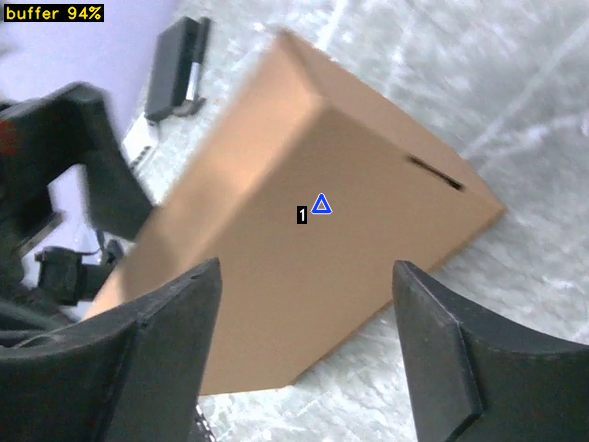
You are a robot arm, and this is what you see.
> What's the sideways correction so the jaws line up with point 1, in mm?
right 5
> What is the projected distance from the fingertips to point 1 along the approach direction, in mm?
49
